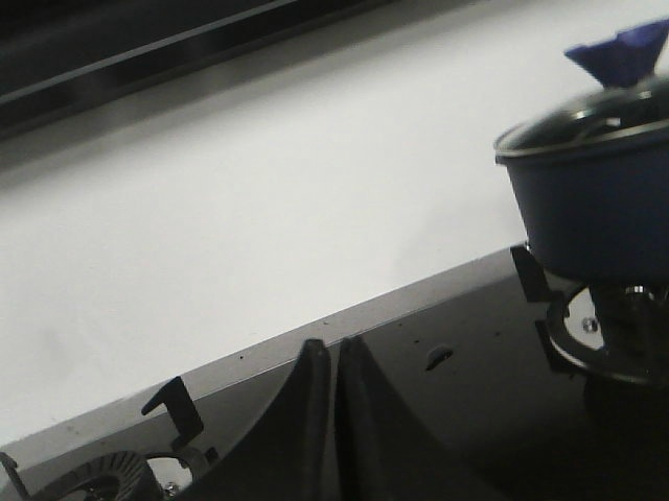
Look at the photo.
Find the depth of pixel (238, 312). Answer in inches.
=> The image puts pixel (238, 312) at a depth of 23.2 inches.
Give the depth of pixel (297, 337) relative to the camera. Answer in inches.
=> Relative to the camera, pixel (297, 337) sits at a depth of 22.4 inches.
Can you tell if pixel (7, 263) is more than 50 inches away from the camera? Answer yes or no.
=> no
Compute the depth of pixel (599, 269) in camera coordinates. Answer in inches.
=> The camera is separated from pixel (599, 269) by 11.4 inches.
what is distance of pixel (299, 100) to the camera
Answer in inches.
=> Pixel (299, 100) is at a depth of 21.8 inches.
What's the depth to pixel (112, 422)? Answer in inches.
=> From where the picture was taken, pixel (112, 422) is about 21.2 inches away.
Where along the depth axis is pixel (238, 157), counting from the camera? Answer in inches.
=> Pixel (238, 157) lies at roughly 21.9 inches from the camera.
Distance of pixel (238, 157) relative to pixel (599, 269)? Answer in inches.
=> The straight-line distance between pixel (599, 269) and pixel (238, 157) is 15.0 inches.
